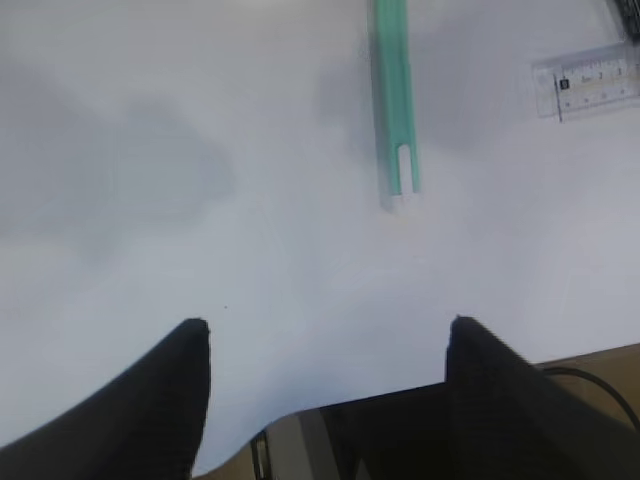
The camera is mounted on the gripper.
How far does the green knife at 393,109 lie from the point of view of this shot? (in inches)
9.8 in
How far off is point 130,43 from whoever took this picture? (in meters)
0.239 m
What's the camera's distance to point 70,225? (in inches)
9.7 in
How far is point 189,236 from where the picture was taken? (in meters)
0.253 m
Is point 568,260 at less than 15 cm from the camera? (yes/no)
no
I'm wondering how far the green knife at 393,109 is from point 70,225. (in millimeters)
171 mm
